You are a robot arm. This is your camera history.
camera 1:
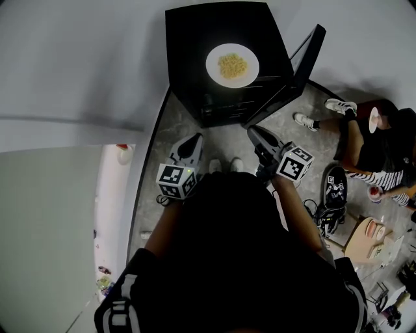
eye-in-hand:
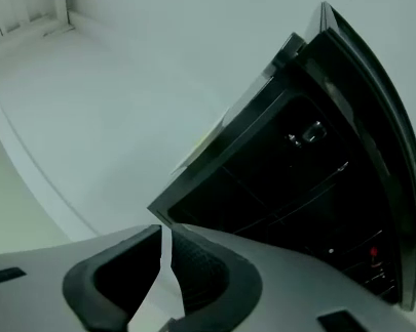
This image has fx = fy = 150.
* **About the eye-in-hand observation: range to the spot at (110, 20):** 0.70 m
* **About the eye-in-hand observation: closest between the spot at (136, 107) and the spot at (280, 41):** the spot at (280, 41)
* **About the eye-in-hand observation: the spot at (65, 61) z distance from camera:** 0.69 m
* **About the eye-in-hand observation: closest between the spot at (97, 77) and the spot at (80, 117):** the spot at (80, 117)
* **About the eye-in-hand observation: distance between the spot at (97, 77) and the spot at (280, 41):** 1.11 m
